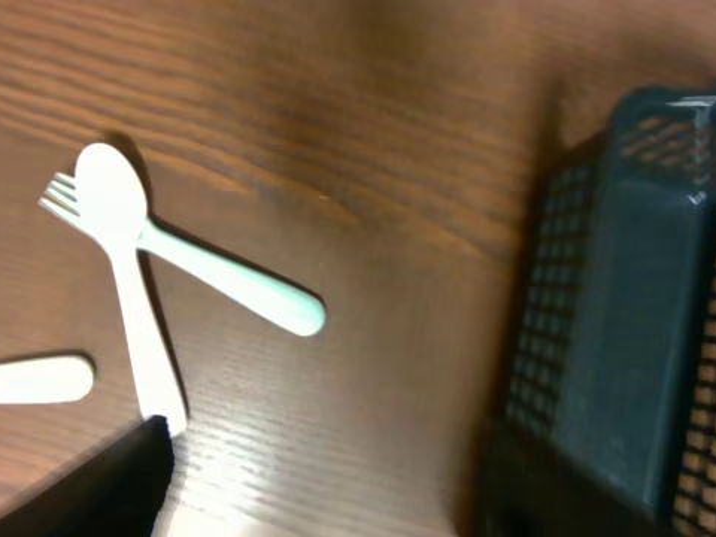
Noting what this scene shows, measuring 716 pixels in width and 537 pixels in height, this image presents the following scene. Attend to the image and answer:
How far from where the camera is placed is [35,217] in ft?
0.823

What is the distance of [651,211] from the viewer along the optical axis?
0.294 metres

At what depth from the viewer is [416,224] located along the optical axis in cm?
28.0

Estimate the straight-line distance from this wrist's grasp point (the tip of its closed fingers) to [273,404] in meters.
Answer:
0.184

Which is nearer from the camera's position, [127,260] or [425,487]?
[127,260]

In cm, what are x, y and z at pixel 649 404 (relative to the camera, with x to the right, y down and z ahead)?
(16.8, 7.9, 29.2)

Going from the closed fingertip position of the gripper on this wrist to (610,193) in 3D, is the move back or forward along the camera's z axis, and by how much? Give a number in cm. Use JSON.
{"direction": "forward", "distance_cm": 11.1}

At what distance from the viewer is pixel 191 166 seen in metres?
0.263

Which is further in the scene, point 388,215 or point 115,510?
point 388,215

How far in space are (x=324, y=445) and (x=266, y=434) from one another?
33 millimetres

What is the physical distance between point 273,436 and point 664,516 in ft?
0.746

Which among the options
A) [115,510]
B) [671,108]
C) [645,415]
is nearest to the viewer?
[115,510]

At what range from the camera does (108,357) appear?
0.256 m

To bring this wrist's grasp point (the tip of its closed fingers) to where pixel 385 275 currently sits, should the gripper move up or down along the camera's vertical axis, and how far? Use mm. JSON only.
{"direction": "up", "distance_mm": 30}

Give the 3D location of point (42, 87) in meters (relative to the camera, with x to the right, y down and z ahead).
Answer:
(-0.173, -0.099, 0.252)

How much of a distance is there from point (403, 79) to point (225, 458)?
236mm

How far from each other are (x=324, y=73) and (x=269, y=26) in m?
0.041

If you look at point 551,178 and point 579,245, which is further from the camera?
point 551,178

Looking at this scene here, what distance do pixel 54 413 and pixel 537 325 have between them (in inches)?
10.40

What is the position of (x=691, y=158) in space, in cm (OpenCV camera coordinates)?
(16.7, -5.5, 25.5)

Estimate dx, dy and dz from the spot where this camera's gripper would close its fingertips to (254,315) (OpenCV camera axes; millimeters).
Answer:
(-50, -8, 173)

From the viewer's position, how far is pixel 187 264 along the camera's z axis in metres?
0.260

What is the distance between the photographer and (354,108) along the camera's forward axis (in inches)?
10.82

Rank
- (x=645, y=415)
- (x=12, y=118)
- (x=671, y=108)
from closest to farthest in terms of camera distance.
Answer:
(x=671, y=108)
(x=12, y=118)
(x=645, y=415)

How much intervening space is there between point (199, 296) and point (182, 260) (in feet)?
0.071

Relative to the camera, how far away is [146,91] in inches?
10.21

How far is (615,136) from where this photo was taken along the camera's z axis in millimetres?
207
